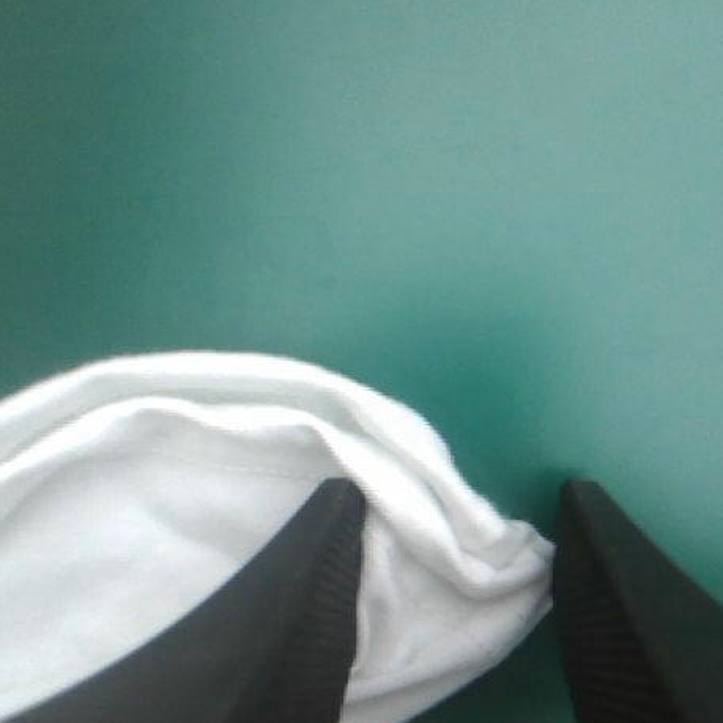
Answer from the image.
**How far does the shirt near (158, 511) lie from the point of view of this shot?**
4.8 inches

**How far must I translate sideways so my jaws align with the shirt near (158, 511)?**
1.9 inches left

